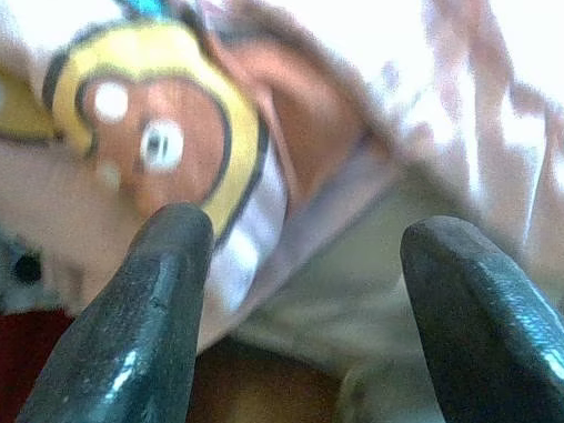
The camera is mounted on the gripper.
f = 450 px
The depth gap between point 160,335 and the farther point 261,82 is 0.084 meters.
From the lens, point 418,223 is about 0.099 meters away.
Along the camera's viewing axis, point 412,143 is 0.168 meters out.
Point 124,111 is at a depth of 0.128 meters.
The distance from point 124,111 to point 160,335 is 0.087 meters.
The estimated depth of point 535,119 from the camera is 0.172 meters.
